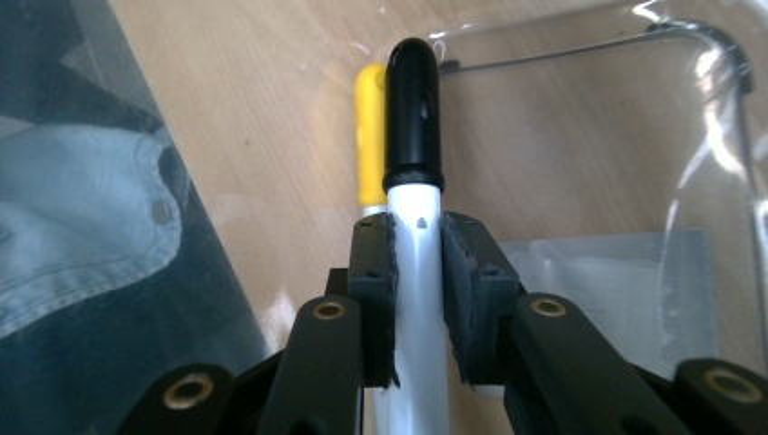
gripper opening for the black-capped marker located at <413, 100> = 14 mm
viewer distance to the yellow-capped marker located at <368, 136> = 131 mm
